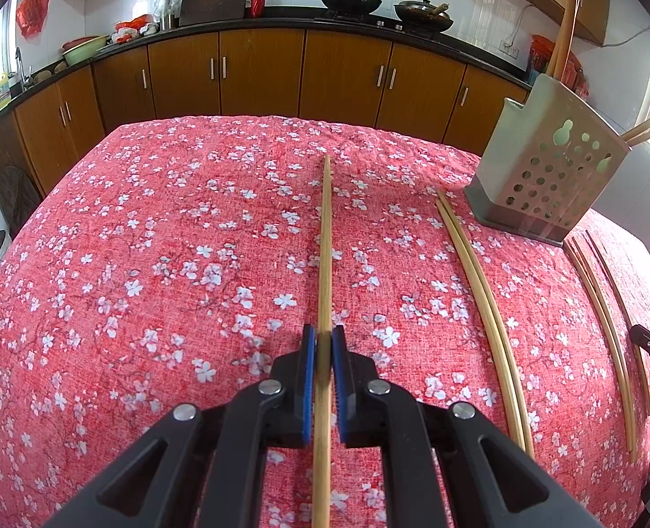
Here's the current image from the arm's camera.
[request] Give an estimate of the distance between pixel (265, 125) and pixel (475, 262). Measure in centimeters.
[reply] 25.0
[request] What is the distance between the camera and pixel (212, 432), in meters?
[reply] 0.061
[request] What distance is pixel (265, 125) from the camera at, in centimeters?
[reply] 27.2
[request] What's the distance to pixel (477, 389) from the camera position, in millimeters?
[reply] 117
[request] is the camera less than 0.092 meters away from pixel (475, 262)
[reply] No
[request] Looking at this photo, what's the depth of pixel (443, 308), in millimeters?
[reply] 148
